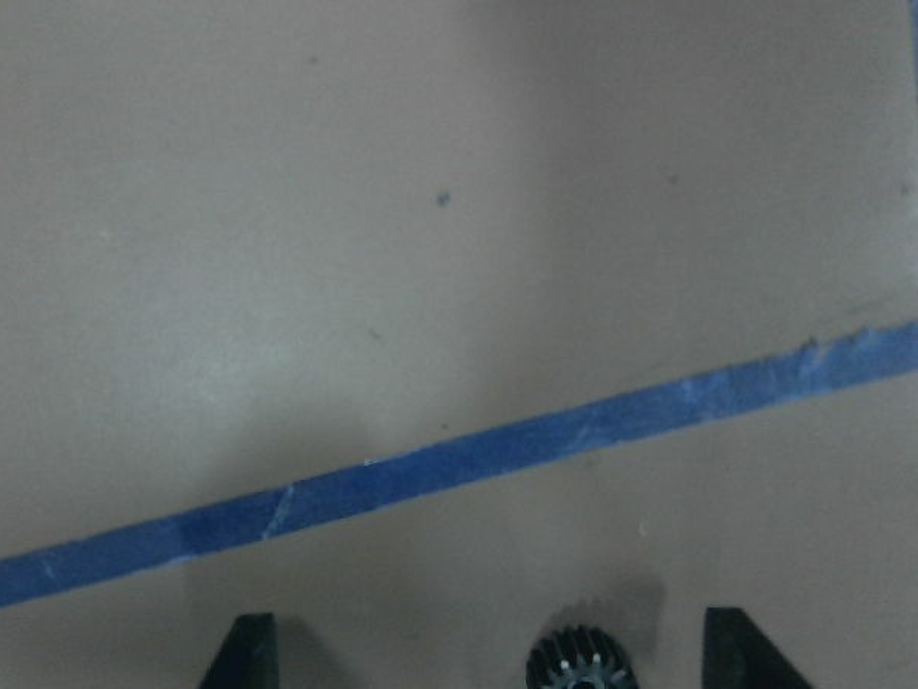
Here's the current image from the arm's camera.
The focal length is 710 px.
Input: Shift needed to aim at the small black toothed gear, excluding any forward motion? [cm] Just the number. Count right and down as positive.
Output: (1.9, 0.4)
